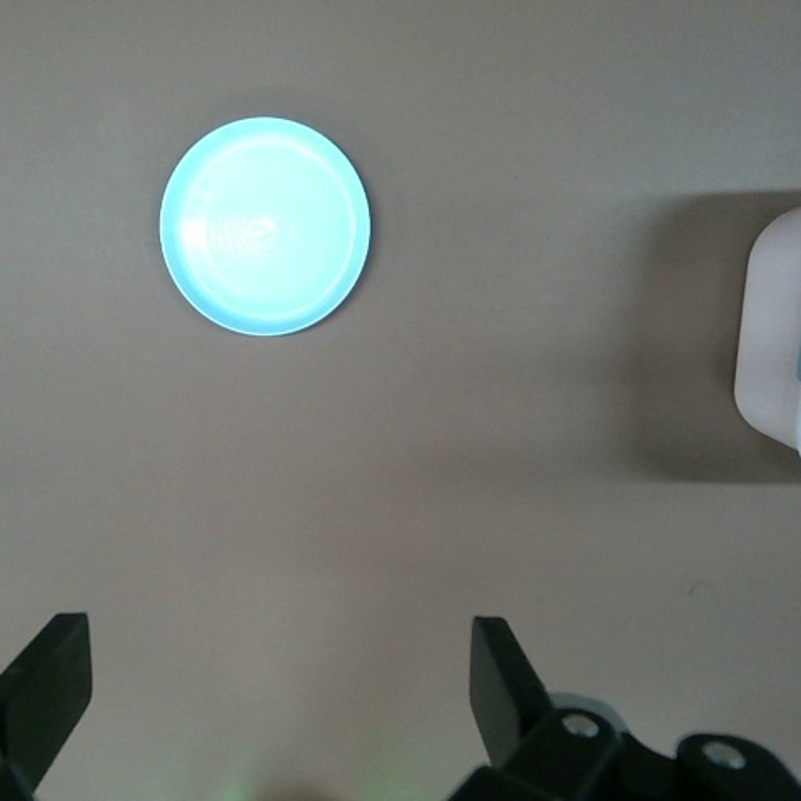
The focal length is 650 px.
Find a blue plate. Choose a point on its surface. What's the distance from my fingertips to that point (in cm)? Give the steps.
Where the fingertips would meet: pixel (280, 652), depth: about 16.4 cm
Blue plate: pixel (266, 216), depth: about 57.2 cm
Ahead = object depth - fingertip depth = 57.2 - 16.4 = 40.8 cm
Right of the fingertips: about -3.8 cm
Down from the fingertips: about -23.2 cm
Straight-line distance = sqrt(ahead^2 + right^2 + down^2) = sqrt(40.8^2 + (-3.8)^2 + (-23.2)^2) = 47.1 cm
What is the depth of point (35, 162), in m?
0.584
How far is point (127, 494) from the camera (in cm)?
63.8
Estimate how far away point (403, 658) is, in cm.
65.0
